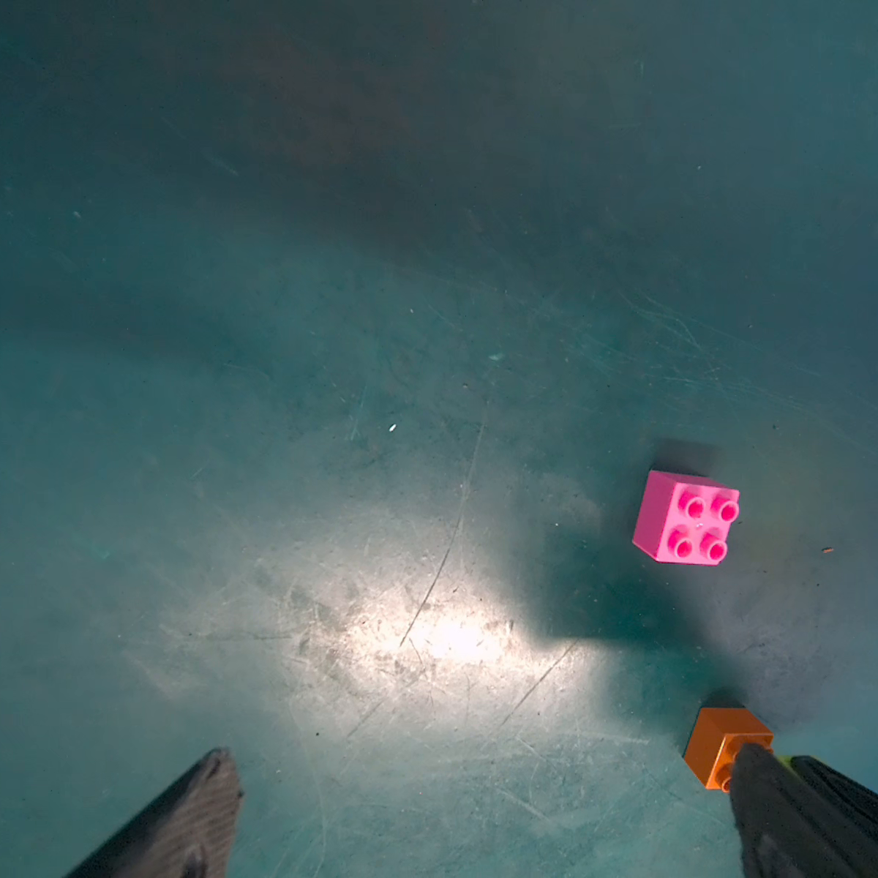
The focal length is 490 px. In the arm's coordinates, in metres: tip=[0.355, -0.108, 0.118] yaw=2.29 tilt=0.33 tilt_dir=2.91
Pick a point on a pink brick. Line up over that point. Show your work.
Pink brick: pixel (691, 510)
Where the gripper would land: (417, 517)
Error right in the picture: about 0.109 m
Error up in the picture: about -0.003 m
Picture right, in the arm's axes = (cos(yaw), sin(yaw)) = (cos(2.29), sin(2.29)) = (-0.659, 0.752)
Picture up, in the arm's axes = (-sin(yaw), cos(yaw)) = (-0.752, -0.659)
Move = error right * picture right + error up * picture up = 0.109 * (-0.659, 0.752) + (-0.003) * (-0.752, -0.659) = (-0.070, 0.084) m
Target = tip + move = (0.355, -0.108) + (-0.070, 0.084) = (0.285, -0.024) m
Length of the move = sqrt((-0.070)^2 + 0.084^2) = 0.109 m
Already lined up (within 0.02 m)? 0.109 >= 0.02, so no
